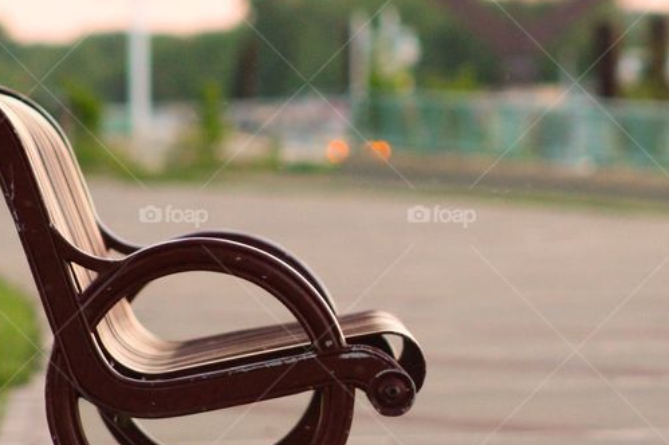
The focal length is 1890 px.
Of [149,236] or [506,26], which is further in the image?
[506,26]

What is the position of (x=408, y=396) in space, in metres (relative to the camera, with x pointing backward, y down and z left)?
(-4.07, 0.37, -0.16)

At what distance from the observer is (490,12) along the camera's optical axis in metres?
27.5

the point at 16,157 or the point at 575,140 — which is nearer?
the point at 16,157

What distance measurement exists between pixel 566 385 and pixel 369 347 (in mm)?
5151

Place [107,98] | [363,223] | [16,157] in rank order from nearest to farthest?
1. [16,157]
2. [363,223]
3. [107,98]

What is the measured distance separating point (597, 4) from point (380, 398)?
74.9 feet

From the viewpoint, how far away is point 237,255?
4.03 metres

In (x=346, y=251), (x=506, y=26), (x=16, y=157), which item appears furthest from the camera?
(x=506, y=26)

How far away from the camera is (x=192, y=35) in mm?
71755

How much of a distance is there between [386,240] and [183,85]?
50951mm

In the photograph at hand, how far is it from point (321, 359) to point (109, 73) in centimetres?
5834

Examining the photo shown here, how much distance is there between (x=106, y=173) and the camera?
127 feet

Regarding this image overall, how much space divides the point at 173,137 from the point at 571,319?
3074 cm

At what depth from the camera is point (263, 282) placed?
4.09 meters

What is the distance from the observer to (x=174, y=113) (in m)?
55.8

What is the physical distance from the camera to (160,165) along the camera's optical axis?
41.2 m

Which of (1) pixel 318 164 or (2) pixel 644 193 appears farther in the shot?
(1) pixel 318 164

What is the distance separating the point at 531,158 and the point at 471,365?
23.0 m

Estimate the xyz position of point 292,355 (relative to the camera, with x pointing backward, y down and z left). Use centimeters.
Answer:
(-418, 29, 9)

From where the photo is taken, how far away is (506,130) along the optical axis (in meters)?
34.1

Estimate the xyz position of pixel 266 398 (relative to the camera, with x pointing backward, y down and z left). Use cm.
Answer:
(-416, 39, 15)

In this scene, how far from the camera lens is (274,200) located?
29260mm
